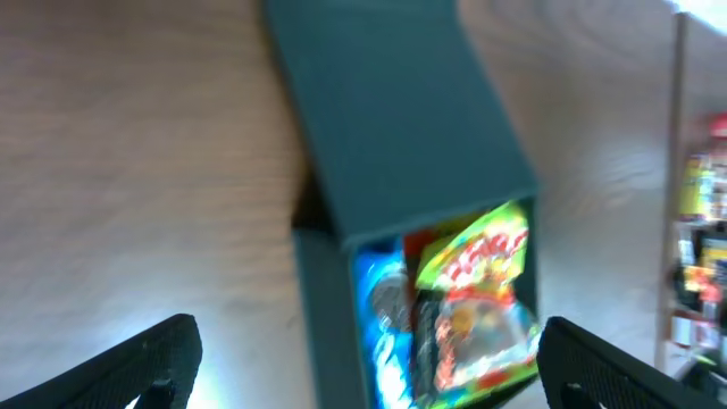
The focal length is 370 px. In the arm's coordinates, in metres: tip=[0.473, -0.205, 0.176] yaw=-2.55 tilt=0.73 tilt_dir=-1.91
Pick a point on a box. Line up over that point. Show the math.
Box: pixel (417, 159)
Going straight down, the gripper lands at: (203, 243)
Gap right in the picture ≈ 0.127 m
Gap up in the picture ≈ 0.058 m
Picture right, in the arm's axes = (cos(yaw), sin(yaw)) = (cos(-2.55), sin(-2.55)) = (-0.830, -0.558)
Picture up, in the arm's axes = (-sin(yaw), cos(yaw)) = (0.558, -0.830)
Move = gap right · picture right + gap up · picture up = 0.127 · (-0.830, -0.558) + 0.058 · (0.558, -0.830) = (-0.073, -0.119) m
Goal = tip + move = (0.473, -0.205) + (-0.073, -0.119) = (0.400, -0.324) m
Length of the move = √((-0.073)² + (-0.119)²) = 0.140 m
Already lined up (within 0.02 m)? 0.140 ≥ 0.02, so no
